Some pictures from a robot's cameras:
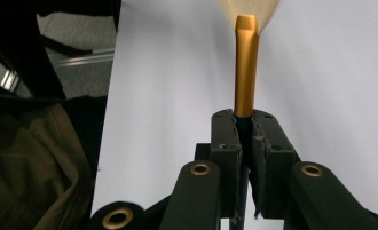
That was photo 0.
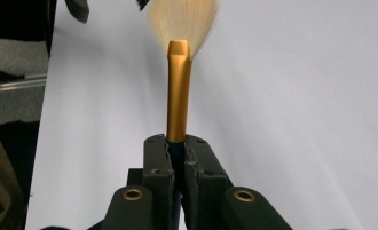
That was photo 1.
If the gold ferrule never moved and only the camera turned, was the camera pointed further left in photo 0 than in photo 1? yes
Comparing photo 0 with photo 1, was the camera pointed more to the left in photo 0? yes
